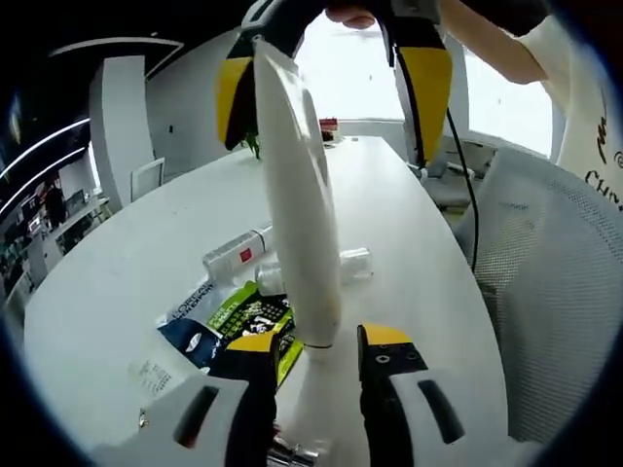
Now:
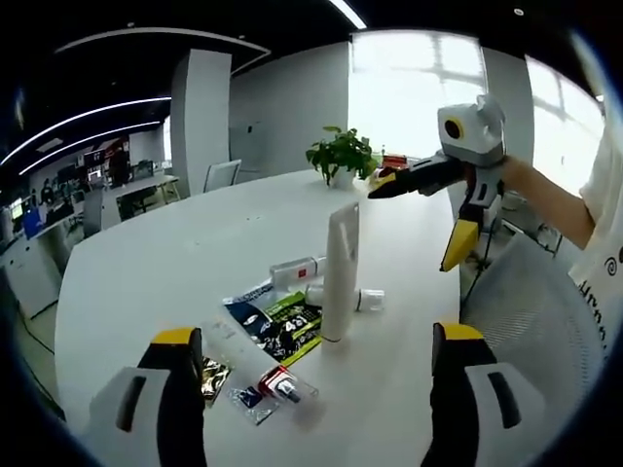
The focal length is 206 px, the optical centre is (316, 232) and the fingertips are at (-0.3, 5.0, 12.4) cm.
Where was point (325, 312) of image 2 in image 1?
[296, 299]
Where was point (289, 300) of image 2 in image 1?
[238, 297]
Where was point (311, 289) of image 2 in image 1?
[264, 273]
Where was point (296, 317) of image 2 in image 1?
[254, 321]
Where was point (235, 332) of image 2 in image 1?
[169, 374]
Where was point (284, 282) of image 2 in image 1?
[226, 274]
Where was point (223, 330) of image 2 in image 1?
[154, 374]
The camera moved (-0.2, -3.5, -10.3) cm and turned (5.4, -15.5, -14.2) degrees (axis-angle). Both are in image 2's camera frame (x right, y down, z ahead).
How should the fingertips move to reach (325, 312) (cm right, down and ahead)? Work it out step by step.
In image 1: (296, 299)
Lens distortion: too large to triangulate
Estimated depth ≈ 19.9 cm
Right of the camera ≈ 1.0 cm
Down from the camera ≈ 8.1 cm
Offset = (right, down, depth) - fingertips = (1.0, 8.1, 19.9) - (-0.3, 5.0, 12.4) = (1.3, 3.1, 7.5) cm
Between the fingers? no
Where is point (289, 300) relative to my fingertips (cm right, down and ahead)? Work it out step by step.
In image 1: (238, 297)
Lens distortion: small
Without the rotation = (238, 297) rotated by (-5.4, 15.5, 14.2) degrees = (280, 300)
Shift in x = 280 - 289 = -9 px, too small to triangulate
Estimated depth ≈ 31.5 cm
Right of the camera ≈ -4.2 cm
Down from the camera ≈ 10.7 cm
Offset = (right, down, depth) - fingertips = (-4.2, 10.7, 31.5) - (-0.3, 5.0, 12.4) = (-3.9, 5.7, 19.1) cm
Between the fingers? no
